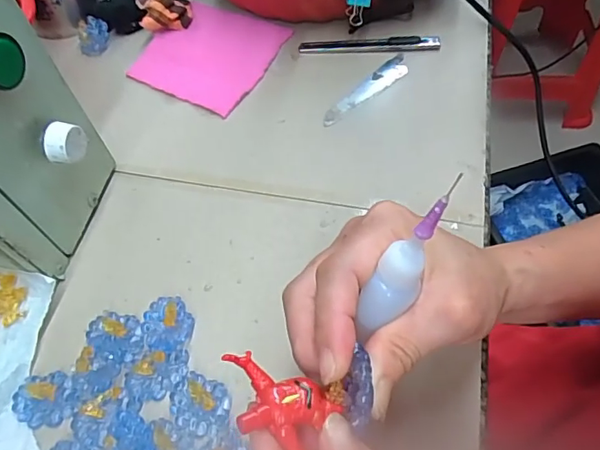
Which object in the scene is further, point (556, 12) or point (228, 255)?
point (556, 12)

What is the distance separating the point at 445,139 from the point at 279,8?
0.621ft

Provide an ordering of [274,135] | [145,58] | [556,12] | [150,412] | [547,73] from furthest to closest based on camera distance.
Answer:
[556,12], [547,73], [145,58], [274,135], [150,412]

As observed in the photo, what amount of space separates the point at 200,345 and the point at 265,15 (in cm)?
31.2

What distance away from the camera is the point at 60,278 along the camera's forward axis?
13.07 inches

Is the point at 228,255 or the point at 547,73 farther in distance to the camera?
the point at 547,73

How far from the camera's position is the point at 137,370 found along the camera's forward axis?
0.962 feet

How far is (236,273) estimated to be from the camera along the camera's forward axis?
1.094 ft

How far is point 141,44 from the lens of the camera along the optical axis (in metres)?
0.453

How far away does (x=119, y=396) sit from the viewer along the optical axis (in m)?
0.288

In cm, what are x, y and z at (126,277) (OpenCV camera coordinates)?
(-11.8, 3.6, 33.4)

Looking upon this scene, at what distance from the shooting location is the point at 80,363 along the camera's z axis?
29.9 centimetres

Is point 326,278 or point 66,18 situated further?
point 66,18

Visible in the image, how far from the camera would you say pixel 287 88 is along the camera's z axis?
0.419 metres

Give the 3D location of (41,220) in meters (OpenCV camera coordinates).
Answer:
(-0.163, -0.003, 0.306)

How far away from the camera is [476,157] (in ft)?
1.222

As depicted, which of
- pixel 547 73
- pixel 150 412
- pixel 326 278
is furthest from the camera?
pixel 547 73

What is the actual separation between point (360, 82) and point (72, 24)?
0.287m

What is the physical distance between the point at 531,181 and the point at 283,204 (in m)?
0.860

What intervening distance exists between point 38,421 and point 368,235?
225 mm

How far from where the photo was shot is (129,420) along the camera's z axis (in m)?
0.275

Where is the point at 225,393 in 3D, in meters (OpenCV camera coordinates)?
(-0.044, 0.099, 0.290)

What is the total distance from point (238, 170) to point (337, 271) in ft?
0.645
